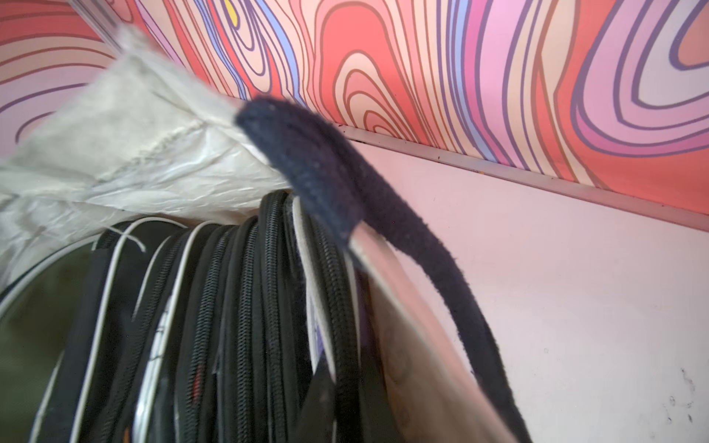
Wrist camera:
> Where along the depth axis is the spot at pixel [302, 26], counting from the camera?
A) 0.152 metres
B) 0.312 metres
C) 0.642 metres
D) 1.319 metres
B)
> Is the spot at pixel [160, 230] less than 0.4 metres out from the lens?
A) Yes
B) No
A)
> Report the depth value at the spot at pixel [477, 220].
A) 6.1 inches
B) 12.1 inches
B)
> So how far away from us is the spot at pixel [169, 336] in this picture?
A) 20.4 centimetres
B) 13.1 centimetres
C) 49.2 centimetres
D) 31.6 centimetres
B)
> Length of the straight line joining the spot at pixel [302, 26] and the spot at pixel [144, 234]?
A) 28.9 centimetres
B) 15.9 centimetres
A)
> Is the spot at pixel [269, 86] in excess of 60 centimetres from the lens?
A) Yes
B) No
B)
